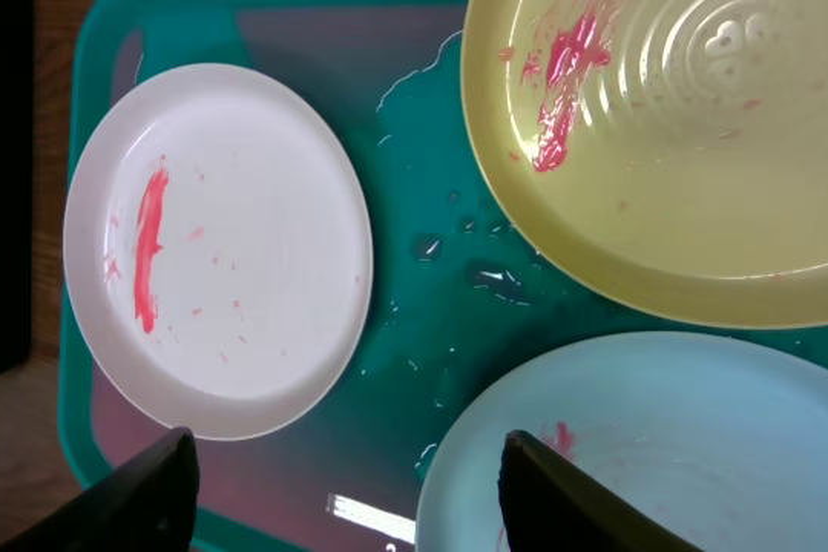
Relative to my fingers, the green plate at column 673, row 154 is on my right.
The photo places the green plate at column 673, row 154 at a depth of 181 mm.
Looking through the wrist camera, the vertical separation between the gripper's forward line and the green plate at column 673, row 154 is 36 mm up.
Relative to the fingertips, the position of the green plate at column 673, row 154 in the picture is higher.
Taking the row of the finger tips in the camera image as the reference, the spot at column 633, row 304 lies above it.
